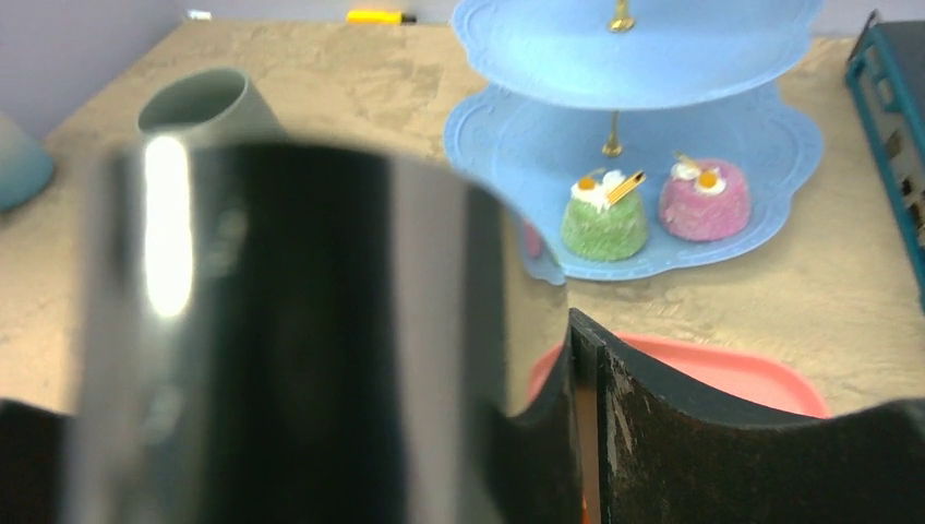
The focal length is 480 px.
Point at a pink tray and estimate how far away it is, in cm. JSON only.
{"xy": [756, 379], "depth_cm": 24.9}
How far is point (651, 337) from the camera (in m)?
0.27
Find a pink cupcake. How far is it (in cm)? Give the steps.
Location: (705, 202)
Edge pixels: (705, 159), (705, 240)
Size in pixels = 240 - 159 = 81 px
Physical size ≈ 5.2 cm
Distance from the camera = focal length * physical size / size in pixels = 480 * 5.2 / 81 = 30.8 cm
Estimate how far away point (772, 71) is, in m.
0.22
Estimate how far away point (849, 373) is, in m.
0.25
